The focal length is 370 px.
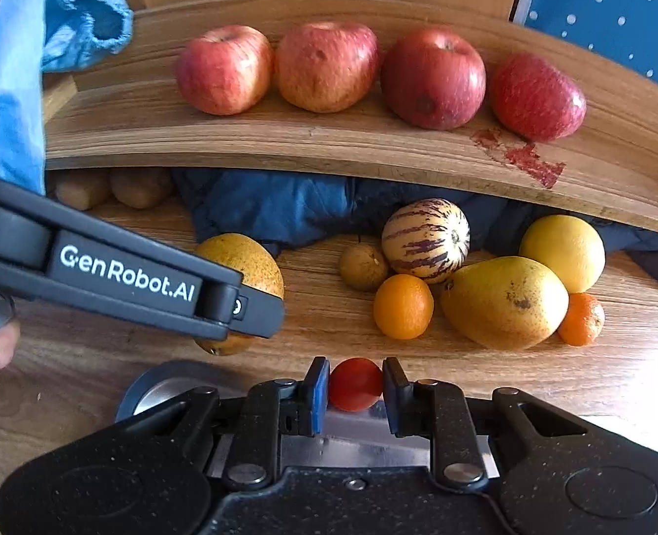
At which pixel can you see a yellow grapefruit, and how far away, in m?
(563,246), 0.192 m

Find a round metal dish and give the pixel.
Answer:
(164, 390)

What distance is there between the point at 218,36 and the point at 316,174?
0.378 feet

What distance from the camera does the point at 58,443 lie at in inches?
6.08

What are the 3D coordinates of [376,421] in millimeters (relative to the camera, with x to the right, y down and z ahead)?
(22, 73, 164)

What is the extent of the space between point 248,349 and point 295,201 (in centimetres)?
9.0

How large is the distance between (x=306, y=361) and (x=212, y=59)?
0.181 metres

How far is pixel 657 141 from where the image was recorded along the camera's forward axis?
22.6cm

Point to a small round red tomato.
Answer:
(355, 384)

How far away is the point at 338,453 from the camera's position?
16.4 cm

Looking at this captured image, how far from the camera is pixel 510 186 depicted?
19.3 centimetres

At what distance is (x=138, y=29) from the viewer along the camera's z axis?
22.5 centimetres

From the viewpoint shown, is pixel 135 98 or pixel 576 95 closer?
pixel 576 95

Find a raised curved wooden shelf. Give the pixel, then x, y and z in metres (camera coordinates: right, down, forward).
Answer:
(301, 146), at (-0.016, -0.069, 0.203)

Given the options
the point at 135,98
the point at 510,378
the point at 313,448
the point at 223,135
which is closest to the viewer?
the point at 313,448

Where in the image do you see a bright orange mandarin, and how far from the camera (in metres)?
[403, 306], 0.188 metres

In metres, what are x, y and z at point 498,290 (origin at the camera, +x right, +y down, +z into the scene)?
(0.084, 0.011, 0.170)

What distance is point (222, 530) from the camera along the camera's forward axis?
0.137ft

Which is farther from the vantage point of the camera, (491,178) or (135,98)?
(135,98)

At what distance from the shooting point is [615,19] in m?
0.167

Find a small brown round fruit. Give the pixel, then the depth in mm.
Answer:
(363, 266), 210 mm

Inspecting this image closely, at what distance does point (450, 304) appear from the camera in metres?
0.187

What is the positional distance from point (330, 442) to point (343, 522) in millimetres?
131
